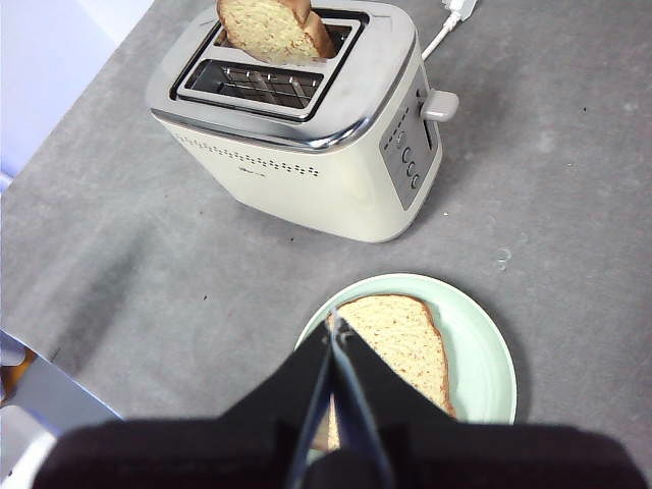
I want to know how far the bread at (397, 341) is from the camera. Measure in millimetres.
409mm
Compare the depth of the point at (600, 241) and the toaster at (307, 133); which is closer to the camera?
the toaster at (307, 133)
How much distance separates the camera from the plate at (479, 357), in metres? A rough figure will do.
0.40m
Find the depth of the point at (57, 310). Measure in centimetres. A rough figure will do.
60cm
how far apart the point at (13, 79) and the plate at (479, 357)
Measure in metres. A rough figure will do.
1.42m
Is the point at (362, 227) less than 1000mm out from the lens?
yes
